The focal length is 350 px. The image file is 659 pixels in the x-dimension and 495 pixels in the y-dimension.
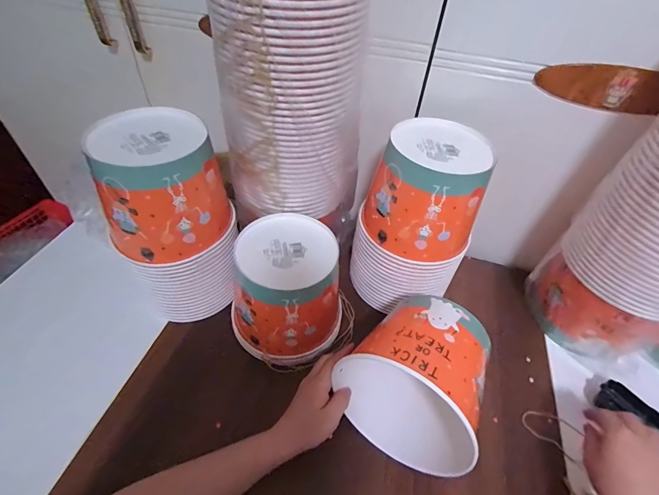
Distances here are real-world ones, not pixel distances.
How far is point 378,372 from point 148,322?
53.6cm

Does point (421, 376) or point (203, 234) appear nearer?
point (421, 376)

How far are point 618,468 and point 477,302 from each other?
28.4 cm

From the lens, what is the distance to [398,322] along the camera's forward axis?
1.332 feet

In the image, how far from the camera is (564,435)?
18.33 inches

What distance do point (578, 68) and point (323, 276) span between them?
394 mm

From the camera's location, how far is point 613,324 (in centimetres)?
46.8

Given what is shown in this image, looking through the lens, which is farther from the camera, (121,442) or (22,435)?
(22,435)

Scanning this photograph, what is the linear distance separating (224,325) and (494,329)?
16.68 inches

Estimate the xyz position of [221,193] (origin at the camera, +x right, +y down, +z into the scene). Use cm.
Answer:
(-13.7, -6.8, 44.0)

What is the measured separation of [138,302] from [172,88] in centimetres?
42.0

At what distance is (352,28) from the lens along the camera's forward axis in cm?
35.1

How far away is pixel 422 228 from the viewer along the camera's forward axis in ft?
1.433

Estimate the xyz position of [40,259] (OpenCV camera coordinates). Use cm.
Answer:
(-47.8, 2.0, 57.4)

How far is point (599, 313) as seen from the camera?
1.553ft

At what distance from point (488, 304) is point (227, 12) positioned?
558 mm

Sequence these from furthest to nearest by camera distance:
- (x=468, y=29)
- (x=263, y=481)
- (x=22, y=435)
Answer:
(x=22, y=435) > (x=468, y=29) > (x=263, y=481)

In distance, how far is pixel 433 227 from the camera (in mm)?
434

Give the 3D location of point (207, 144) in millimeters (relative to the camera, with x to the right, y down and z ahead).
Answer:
(-141, -119, 404)

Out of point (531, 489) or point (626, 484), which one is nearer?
point (626, 484)

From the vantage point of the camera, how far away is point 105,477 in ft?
1.270

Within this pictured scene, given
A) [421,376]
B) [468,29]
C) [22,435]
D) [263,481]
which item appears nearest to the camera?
[421,376]

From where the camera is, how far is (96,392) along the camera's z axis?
728 millimetres
